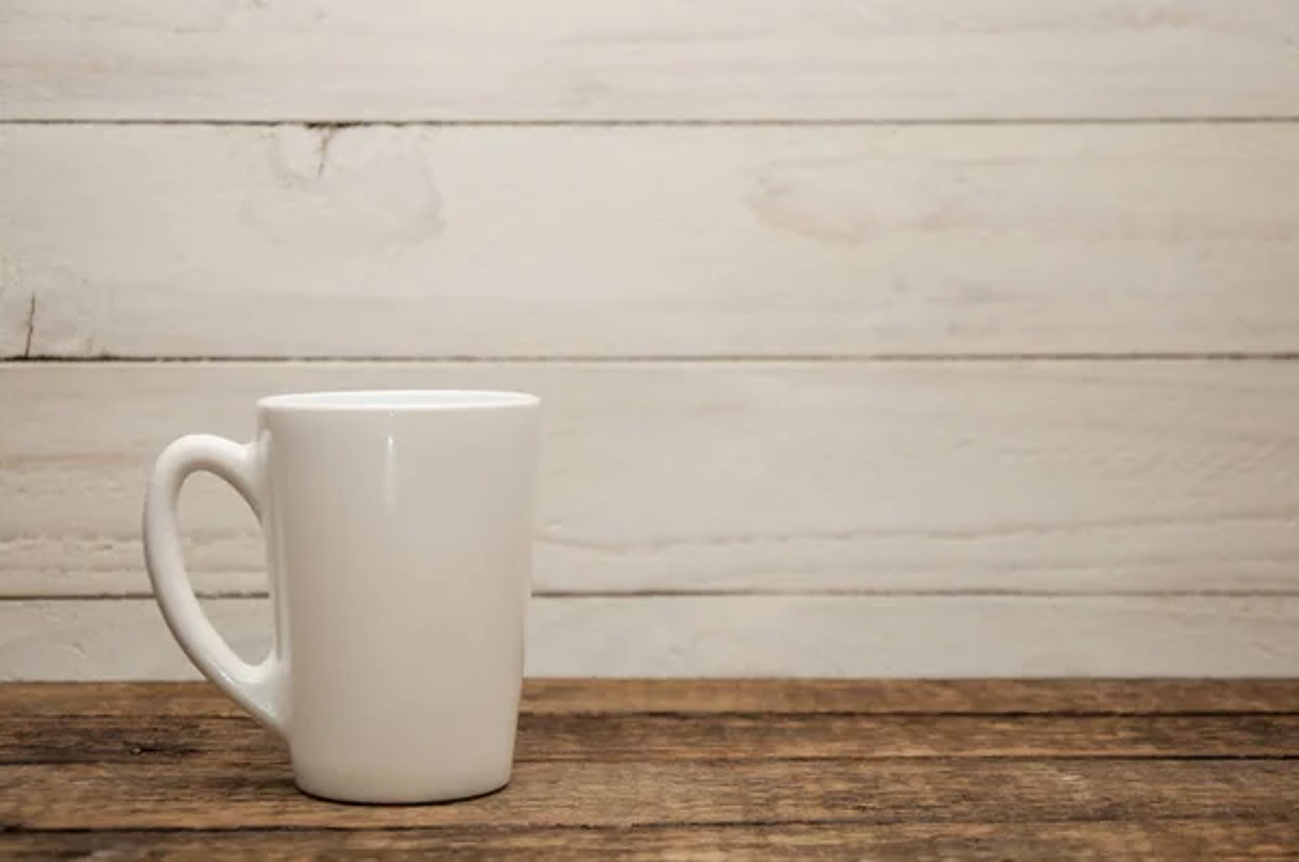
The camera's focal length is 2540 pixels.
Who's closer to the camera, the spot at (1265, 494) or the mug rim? The mug rim
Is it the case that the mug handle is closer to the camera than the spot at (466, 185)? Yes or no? Yes
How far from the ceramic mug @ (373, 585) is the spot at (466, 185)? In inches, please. Around 9.0 in
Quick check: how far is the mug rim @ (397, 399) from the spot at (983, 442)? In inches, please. Around 9.7 in
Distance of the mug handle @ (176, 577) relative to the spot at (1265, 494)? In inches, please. Around 16.1 in
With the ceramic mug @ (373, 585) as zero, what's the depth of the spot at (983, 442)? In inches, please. Around 8.0 in
